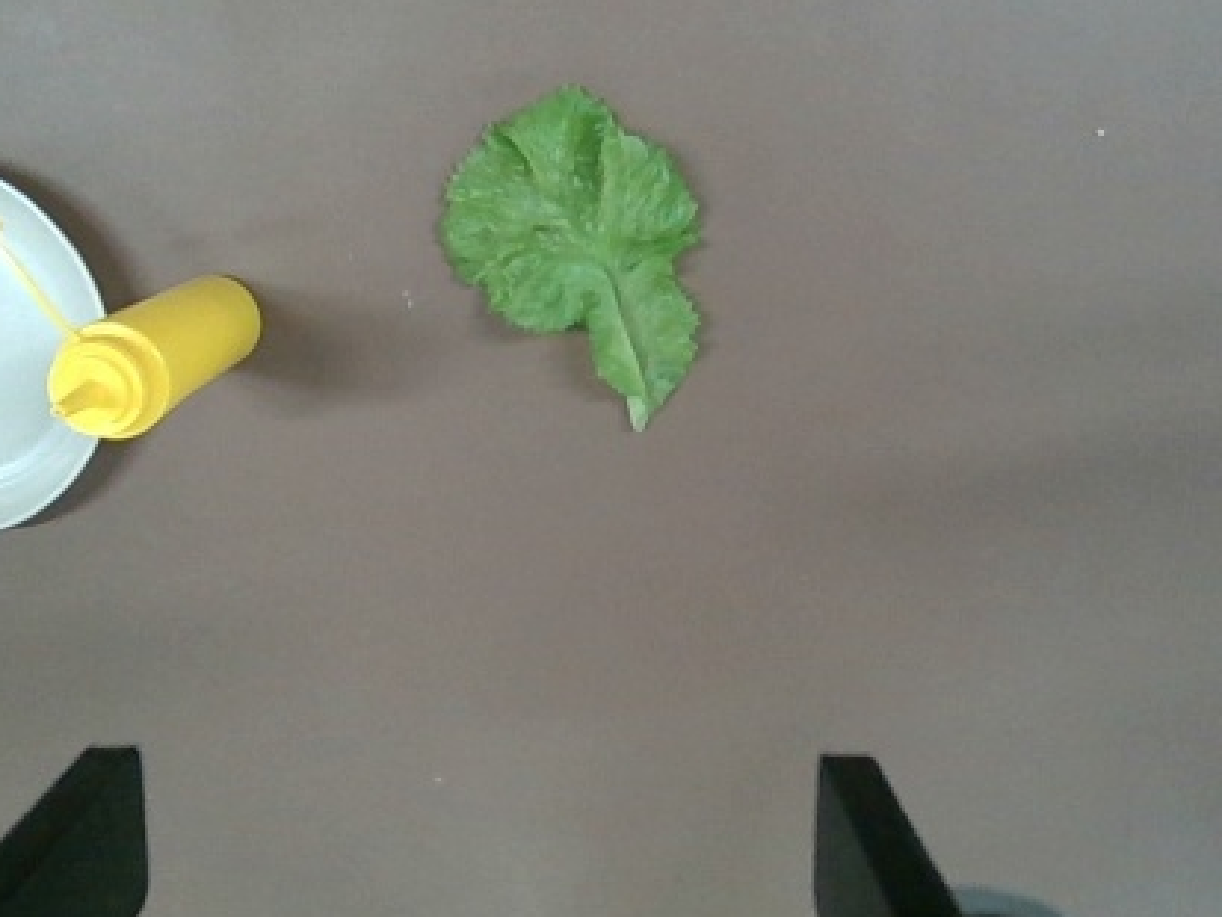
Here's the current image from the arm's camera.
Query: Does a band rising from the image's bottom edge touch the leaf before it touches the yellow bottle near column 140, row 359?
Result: no
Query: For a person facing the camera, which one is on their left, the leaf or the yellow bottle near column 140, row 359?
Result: the leaf
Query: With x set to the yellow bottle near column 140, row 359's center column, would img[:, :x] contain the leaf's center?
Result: no
